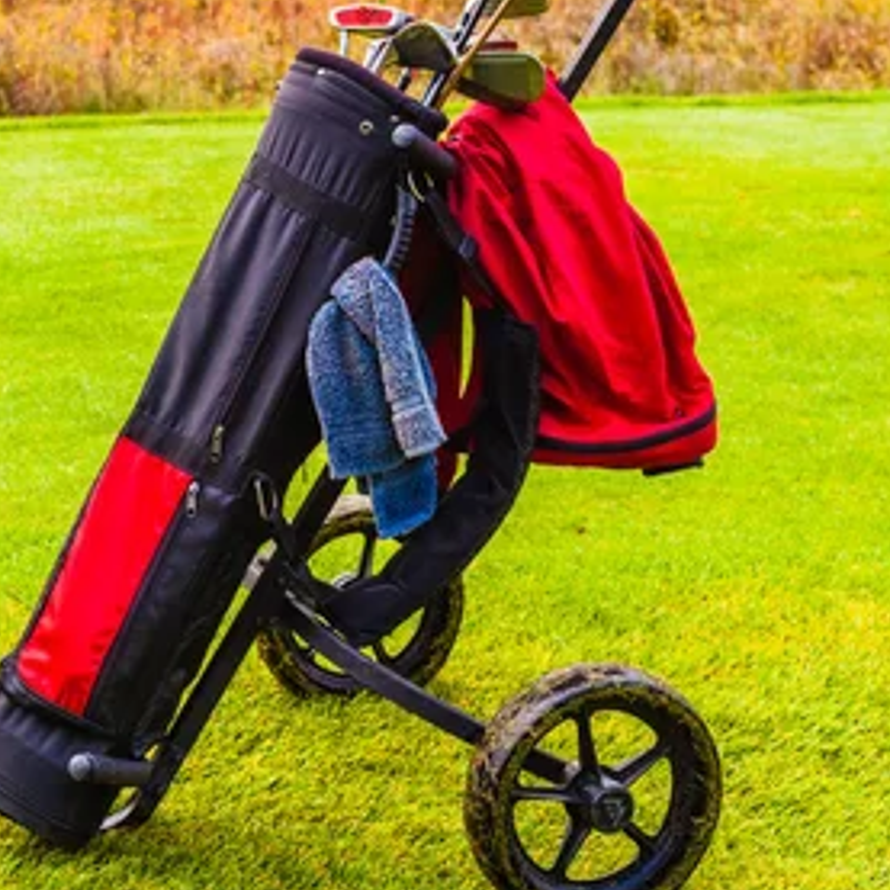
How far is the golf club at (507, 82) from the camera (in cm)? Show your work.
Edge pixels: (459, 79), (546, 79)
Real size ≈ 11.2 cm
Size in the image = 546 − 459 = 87 px
Focal length ≈ 2120 px
Distance = focal length × real size ÷ size in the image = 2120 × 11.2 ÷ 87 = 272.9 cm
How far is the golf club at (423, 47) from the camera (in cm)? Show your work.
Edge pixels: (391, 53), (454, 54)
Real size ≈ 8.3 cm
Size in the image = √((454 − 391)² + (54 − 53)²) = 63 px
Distance = focal length × real size ÷ size in the image = 2120 × 8.3 ÷ 63 = 279.3 cm
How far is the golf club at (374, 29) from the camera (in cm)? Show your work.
Edge pixels: (338, 40), (411, 17)
Real size ≈ 10.0 cm
Size in the image = √((411 − 338)² + (40 − 17)²) = 77 px
Distance = focal length × real size ÷ size in the image = 2120 × 10.0 ÷ 77 = 275.3 cm
